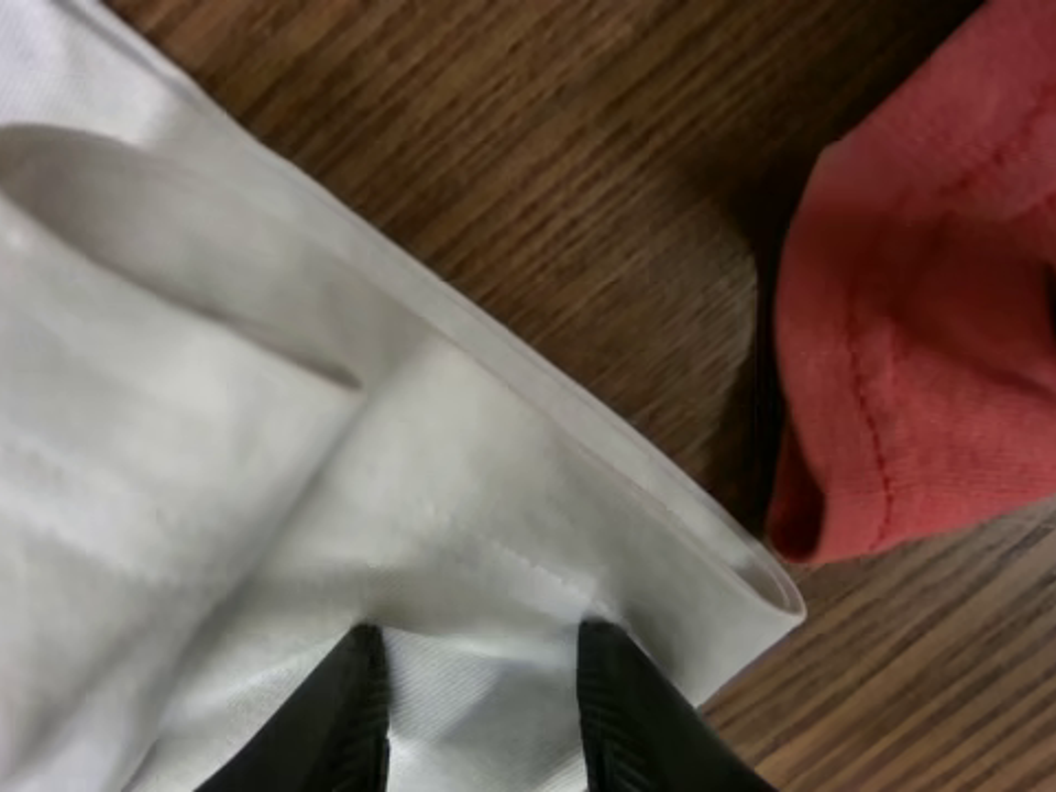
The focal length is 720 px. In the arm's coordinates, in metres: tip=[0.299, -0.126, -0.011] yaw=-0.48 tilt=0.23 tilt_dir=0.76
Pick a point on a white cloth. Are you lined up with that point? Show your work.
White cloth: at (196, 447)
Where the gripper would land: (498, 644)
Offset right in the picture: about -0.039 m
Offset up in the picture: about 0.027 m
Picture right, in the arm's axes = (cos(yaw), sin(yaw)) = (cos(-0.48), sin(-0.48)) = (0.887, -0.462)
Picture up, in the arm's axes = (-sin(yaw), cos(yaw)) = (0.462, 0.887)
Move = offset right * picture right + offset up * picture up = -0.039 * (0.887, -0.462) + 0.027 * (0.462, 0.887) = (-0.022, 0.042) m
Goal = tip + move = (0.299, -0.126) + (-0.022, 0.042) = (0.277, -0.084) m
Length of the move = sqrt((-0.022)^2 + 0.042^2) = 0.047 m
Lined up (within 0.02 m)? 0.047 >= 0.02, so no
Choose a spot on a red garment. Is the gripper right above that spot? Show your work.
Red garment: at (995, 284)
Where the gripper would land: (498, 644)
Offset right in the picture: about 0.051 m
Offset up in the picture: about 0.049 m
Picture right, in the arm's axes = (cos(yaw), sin(yaw)) = (cos(-0.48), sin(-0.48)) = (0.887, -0.462)
Picture up, in the arm's axes = (-sin(yaw), cos(yaw)) = (0.462, 0.887)
Move = offset right * picture right + offset up * picture up = 0.051 * (0.887, -0.462) + 0.049 * (0.462, 0.887) = (0.068, 0.020) m
Goal = tip + move = (0.299, -0.126) + (0.068, 0.020) = (0.367, -0.106) m
Length of the move = sqrt(0.068^2 + 0.020^2) = 0.071 m
Lined up (within 0.02 m)? 0.071 >= 0.02, so no
